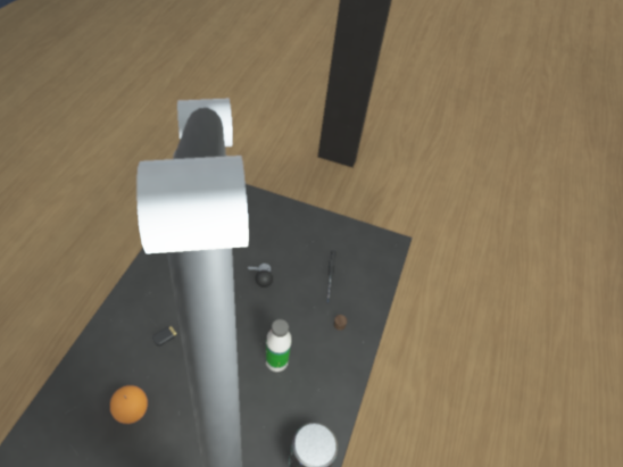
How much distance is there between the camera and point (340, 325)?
1.096 meters

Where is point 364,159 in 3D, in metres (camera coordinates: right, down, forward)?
(0.268, -0.379, 2.696)

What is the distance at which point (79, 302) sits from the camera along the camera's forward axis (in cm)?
201.3

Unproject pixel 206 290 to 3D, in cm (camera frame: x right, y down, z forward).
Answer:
(-7.5, 4.1, 36.4)

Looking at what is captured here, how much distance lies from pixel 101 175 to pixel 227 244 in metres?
2.356

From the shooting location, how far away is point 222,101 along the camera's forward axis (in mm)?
649

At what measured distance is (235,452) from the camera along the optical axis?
1.834 ft

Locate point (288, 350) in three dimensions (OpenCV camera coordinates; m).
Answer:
(-0.045, 0.223, 0.987)

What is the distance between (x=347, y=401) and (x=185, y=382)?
1.043 feet

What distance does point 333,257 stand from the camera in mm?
1217

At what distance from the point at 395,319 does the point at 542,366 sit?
0.566m

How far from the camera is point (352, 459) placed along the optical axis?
5.772 feet

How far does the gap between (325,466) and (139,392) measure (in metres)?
0.360

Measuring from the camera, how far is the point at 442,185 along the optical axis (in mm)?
2626

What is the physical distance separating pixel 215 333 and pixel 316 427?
535 mm

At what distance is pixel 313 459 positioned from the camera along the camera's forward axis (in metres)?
0.836

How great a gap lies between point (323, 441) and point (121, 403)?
36.5 centimetres

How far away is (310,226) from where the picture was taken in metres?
1.285
